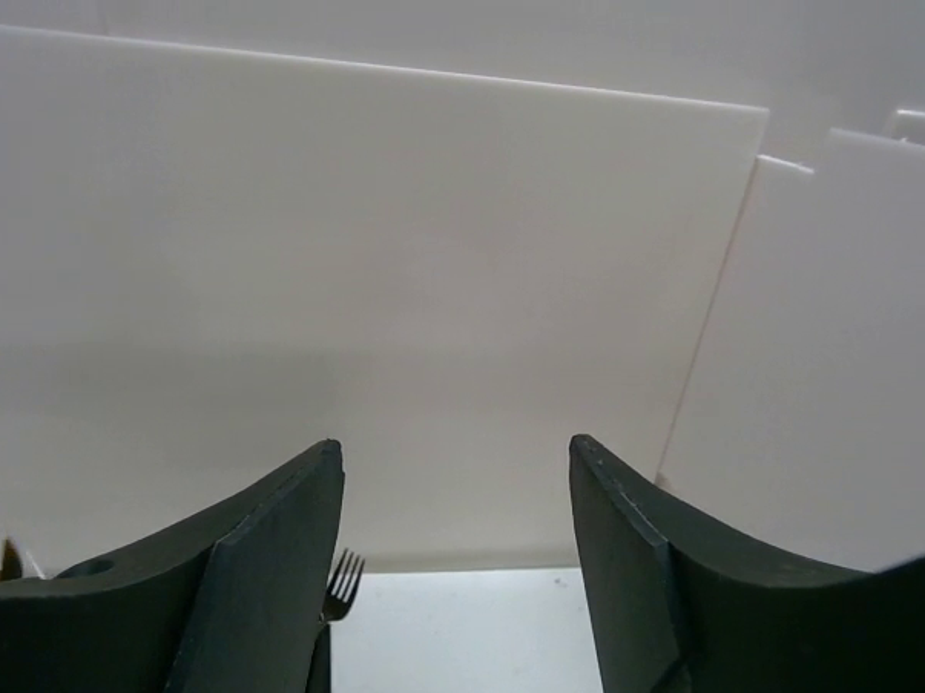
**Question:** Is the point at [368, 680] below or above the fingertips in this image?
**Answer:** Below.

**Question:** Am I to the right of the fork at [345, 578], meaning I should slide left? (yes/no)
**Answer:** yes

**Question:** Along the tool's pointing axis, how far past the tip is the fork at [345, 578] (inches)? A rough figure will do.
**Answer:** 4 inches.

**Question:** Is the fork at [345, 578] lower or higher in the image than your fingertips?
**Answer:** Lower.

